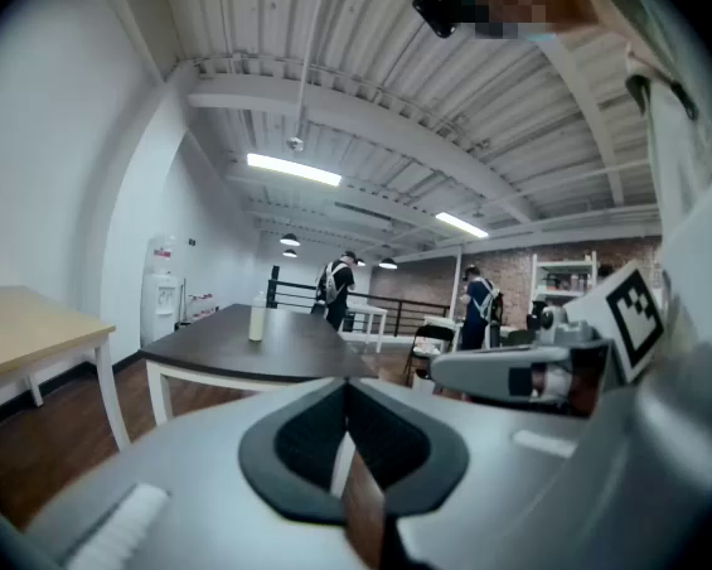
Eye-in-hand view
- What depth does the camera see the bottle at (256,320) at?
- About 70.5 cm from the camera.
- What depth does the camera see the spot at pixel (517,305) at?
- About 281.2 cm from the camera.
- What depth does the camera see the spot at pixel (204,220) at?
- About 238.0 cm from the camera.
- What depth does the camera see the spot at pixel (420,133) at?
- About 162.3 cm from the camera.
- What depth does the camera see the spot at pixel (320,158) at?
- About 243.2 cm from the camera.
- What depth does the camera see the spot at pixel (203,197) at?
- About 217.2 cm from the camera.
